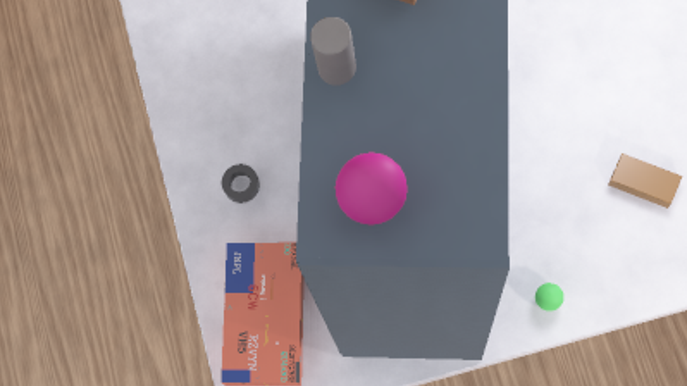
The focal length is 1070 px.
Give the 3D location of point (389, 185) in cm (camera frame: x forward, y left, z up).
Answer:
(97.8, -4.2, 0.6)

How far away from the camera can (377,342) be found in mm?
1411

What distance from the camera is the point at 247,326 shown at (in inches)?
60.28

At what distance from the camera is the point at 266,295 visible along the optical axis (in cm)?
154.3

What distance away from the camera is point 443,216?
102.8cm

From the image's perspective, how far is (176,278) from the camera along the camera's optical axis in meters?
2.22

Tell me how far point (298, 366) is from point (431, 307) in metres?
0.38

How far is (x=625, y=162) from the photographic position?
1.57 meters

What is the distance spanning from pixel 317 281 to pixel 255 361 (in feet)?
1.52

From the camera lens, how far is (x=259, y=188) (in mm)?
1625

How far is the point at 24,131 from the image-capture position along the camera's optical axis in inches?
92.64

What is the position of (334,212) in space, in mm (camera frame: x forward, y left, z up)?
(1038, 8, -19)

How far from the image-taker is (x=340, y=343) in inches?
56.43

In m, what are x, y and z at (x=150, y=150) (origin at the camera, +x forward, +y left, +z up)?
(2.316, 0.417, 0.091)
